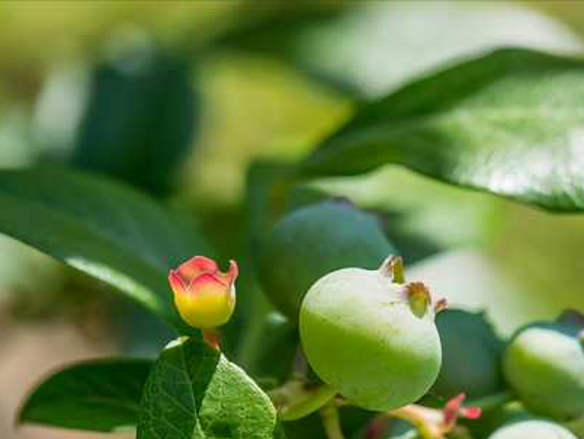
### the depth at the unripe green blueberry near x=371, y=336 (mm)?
Its depth is about 107 mm.

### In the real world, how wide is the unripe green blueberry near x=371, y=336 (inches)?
My estimate is 0.5 in.

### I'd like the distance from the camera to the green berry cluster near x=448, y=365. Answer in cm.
It's 13.0 cm away.

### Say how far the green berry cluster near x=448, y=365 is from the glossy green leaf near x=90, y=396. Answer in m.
Roughly 0.034 m.

